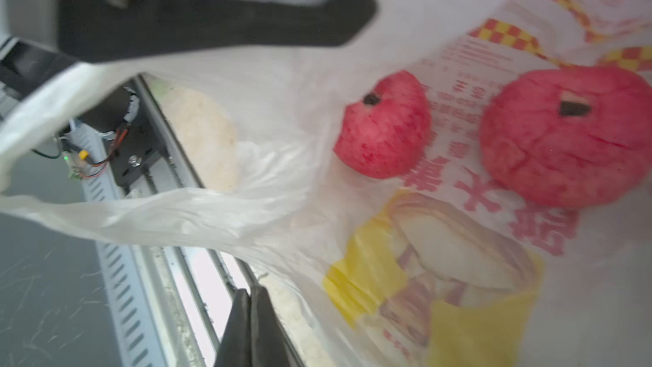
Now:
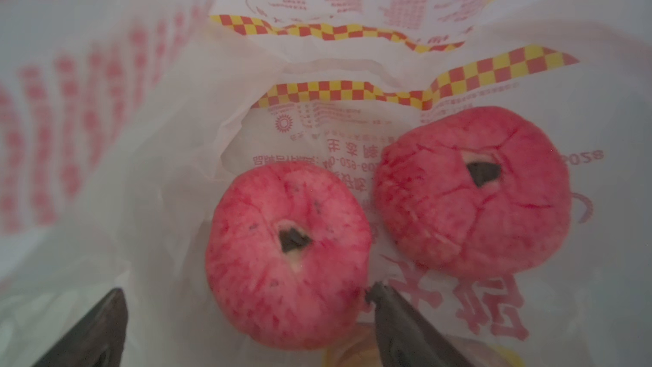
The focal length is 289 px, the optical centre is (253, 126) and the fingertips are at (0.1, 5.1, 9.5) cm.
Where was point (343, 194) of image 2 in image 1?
[408, 80]
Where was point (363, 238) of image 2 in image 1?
[410, 103]
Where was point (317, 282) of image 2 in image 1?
[375, 116]
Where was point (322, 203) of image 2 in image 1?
[393, 80]
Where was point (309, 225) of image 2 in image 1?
[381, 91]
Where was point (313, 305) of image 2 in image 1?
[370, 126]
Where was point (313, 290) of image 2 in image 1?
[372, 119]
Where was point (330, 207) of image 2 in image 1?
[397, 84]
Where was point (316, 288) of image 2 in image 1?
[373, 119]
